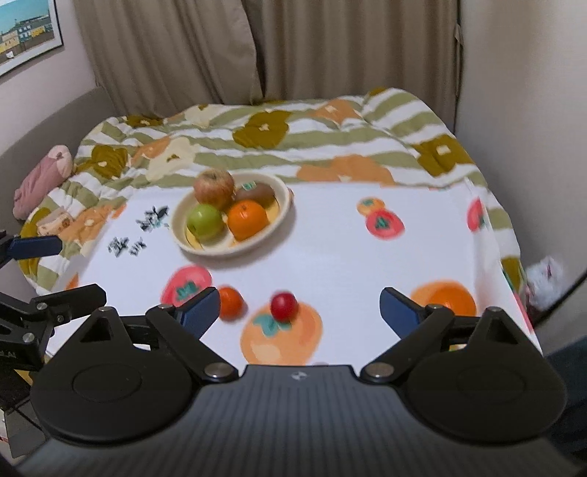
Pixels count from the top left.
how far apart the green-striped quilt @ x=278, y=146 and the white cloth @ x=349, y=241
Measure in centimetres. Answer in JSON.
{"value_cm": 67.6}
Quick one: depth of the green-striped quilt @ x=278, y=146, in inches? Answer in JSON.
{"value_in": 38.1}
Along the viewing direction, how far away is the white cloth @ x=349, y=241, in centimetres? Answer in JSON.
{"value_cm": 38.5}
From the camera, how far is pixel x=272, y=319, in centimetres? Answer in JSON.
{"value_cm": 31.2}
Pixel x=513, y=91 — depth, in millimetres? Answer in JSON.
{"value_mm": 662}
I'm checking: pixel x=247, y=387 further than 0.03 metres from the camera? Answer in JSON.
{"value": true}
